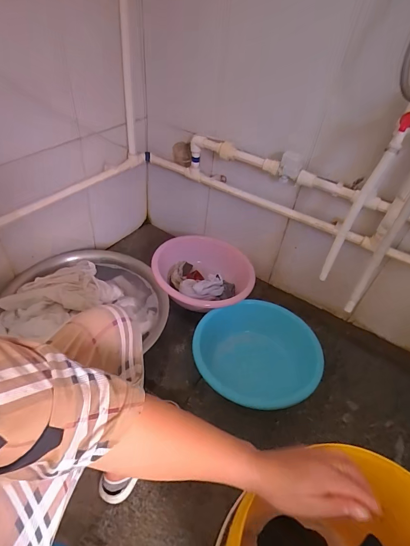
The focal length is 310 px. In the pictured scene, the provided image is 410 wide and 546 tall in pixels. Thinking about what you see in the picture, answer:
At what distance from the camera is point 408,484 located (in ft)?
1.394

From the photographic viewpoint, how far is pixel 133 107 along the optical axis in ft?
3.210

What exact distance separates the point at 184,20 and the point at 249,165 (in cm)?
46.9

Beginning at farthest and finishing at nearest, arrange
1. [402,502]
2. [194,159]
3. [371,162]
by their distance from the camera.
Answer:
[194,159]
[371,162]
[402,502]

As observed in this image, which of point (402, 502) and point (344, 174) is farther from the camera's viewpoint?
point (344, 174)

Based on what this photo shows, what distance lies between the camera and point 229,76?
0.782 meters

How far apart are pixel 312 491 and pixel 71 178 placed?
100.1 cm

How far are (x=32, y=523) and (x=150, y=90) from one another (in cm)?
92.8

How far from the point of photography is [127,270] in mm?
1036

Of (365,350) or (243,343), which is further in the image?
(365,350)

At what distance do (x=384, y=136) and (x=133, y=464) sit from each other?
814mm

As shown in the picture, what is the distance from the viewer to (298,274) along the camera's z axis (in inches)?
42.23

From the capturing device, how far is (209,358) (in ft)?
2.726

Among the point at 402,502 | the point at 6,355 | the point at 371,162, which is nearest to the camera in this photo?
the point at 6,355

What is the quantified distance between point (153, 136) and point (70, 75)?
1.449 ft

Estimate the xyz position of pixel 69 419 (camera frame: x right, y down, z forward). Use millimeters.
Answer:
(-114, 123, 265)

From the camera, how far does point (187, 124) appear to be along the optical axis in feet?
3.471

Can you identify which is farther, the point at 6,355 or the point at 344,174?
the point at 344,174

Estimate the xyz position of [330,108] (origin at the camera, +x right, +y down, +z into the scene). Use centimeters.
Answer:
(30.9, -40.5, 77.3)

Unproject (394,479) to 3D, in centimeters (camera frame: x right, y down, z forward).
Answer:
(26.3, 28.7, 43.6)

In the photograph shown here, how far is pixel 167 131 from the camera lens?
108.3cm

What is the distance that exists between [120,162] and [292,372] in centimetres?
82.7

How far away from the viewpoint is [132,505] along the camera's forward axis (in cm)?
66.6
